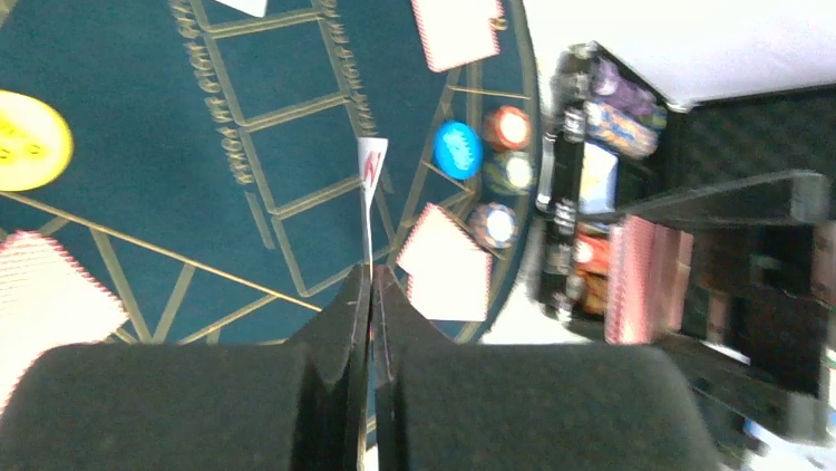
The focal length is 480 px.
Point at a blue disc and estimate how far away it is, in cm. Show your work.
Pixel: (456, 147)
Edge pixels: (457, 121), (457, 180)
Size in the image = 180 - 121 = 59 px
Actual size ≈ 5.3 cm
Depth = focal length · actual size / size in the image = 480 · 5.3 / 59 = 43.1 cm
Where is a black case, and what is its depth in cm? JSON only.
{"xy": [752, 131], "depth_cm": 56.7}
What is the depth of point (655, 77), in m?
0.649
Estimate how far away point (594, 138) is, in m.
0.518
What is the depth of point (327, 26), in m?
0.360
